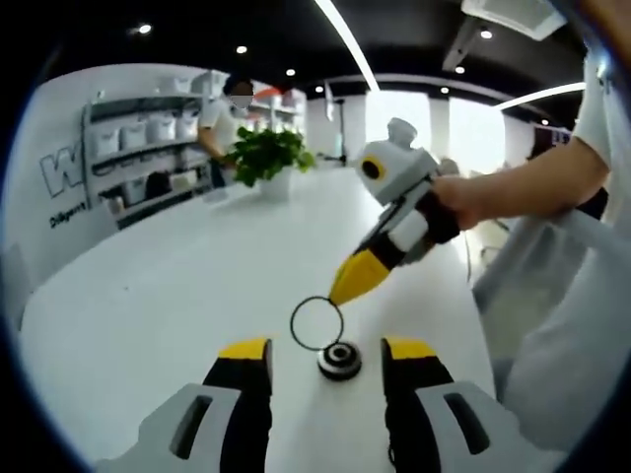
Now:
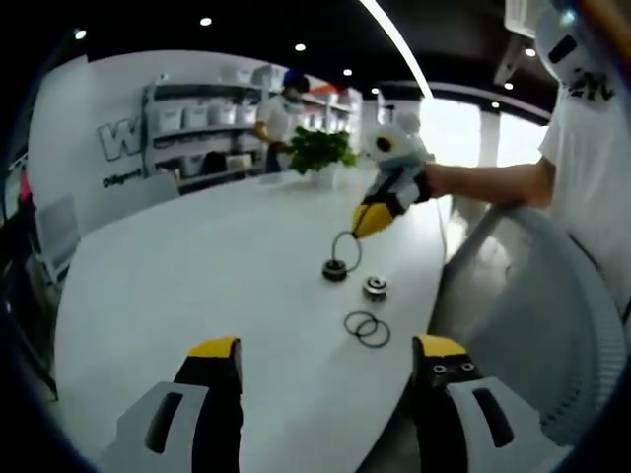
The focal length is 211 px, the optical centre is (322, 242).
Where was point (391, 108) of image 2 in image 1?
[341, 103]
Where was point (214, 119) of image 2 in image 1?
[153, 136]
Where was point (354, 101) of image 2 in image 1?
[298, 101]
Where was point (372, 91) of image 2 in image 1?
[316, 89]
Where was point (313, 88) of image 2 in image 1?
[256, 92]
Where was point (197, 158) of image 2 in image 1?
[140, 181]
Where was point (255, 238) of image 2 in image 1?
[197, 301]
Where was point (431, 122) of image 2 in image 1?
[379, 115]
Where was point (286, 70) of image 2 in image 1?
[227, 76]
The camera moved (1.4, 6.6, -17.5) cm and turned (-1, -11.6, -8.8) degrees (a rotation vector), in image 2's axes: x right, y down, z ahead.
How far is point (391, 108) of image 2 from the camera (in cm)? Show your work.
Same point in image 1: (341, 103)
Lens distortion: too large to triangulate
Depth ≈ 186.5 cm
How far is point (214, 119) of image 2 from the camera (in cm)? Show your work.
Same point in image 1: (153, 136)
Lens distortion: too large to triangulate
Depth ≈ 172.8 cm
